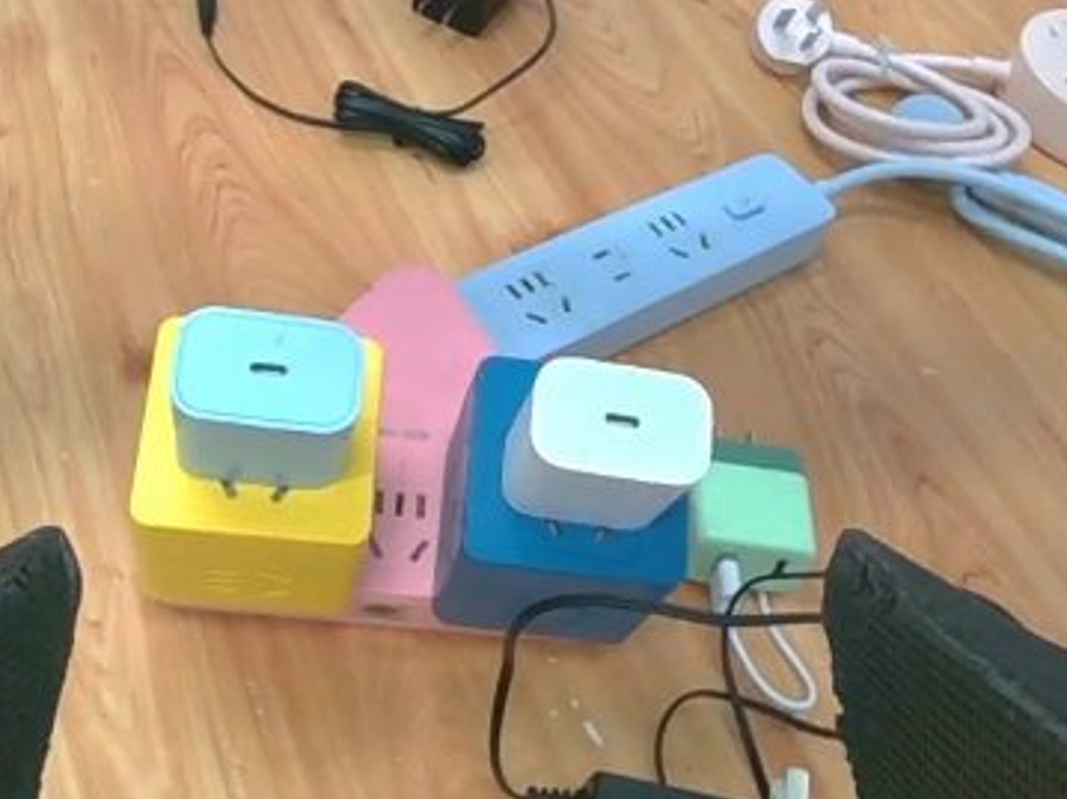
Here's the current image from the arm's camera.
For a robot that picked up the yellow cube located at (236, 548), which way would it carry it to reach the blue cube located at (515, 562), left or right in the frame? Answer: right
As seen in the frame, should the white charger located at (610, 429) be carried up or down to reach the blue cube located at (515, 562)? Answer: down
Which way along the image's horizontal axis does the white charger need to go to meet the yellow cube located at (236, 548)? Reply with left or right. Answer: left
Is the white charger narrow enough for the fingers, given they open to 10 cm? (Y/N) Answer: Y
